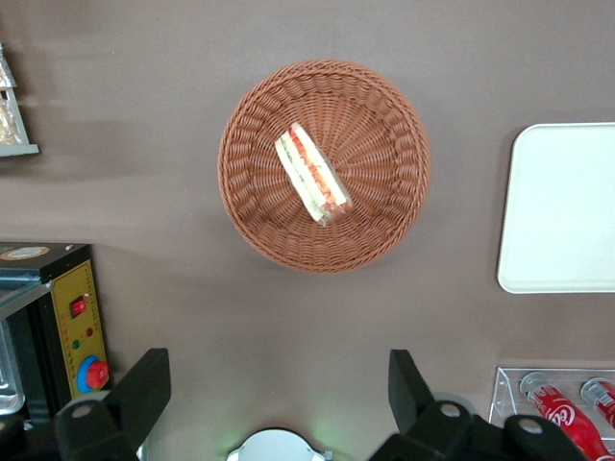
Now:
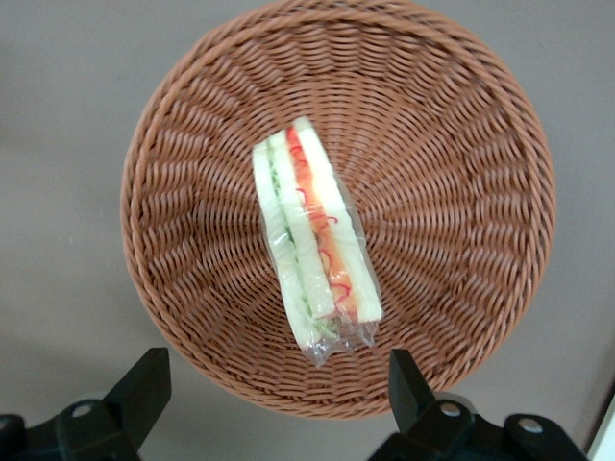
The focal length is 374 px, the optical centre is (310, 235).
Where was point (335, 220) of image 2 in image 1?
[319, 166]
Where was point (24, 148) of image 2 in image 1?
[158, 171]
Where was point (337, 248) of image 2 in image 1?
[322, 178]
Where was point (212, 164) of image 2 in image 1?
[255, 156]
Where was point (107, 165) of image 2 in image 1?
[200, 170]
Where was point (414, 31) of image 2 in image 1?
[336, 72]
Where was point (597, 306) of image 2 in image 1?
[479, 184]
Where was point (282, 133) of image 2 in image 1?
[287, 132]
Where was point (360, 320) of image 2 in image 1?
[337, 204]
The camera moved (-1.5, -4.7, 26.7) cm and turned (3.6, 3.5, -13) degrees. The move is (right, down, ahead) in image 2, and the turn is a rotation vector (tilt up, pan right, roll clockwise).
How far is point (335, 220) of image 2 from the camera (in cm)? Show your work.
In image 1: (319, 166)
Lens distortion: small
Corrected for the turn = (319, 166) rotated by (-3.6, -3.5, 13) degrees = (309, 191)
Parallax in y = 191 - 220 = -29 px
Pixels from centre = 191 - 235 = -44 px
Depth = (focal length * move down - pixels from centre * move ahead) / parallax = (374 * (-4.7) - (-44) * 26.7) / (-29) = (-1757.8 - (-1174.8)) / (-29) = -583 / (-29) = 20.1 cm
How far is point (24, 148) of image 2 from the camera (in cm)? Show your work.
In image 1: (158, 171)
Lens distortion: small
Corrected for the turn = (158, 171) rotated by (-3.6, -3.5, 13) degrees = (149, 158)
Parallax in x = 149 - 24 = 125 px
Pixels from centre = 149 - 310 = -161 px
Depth = (focal length * move right - pixels from centre * move ahead) / parallax = (374 * (-1.5) - (-161) * 26.7) / 125 = (-561 - (-4298.7)) / 125 = 3737.7 / 125 = 29.9 cm
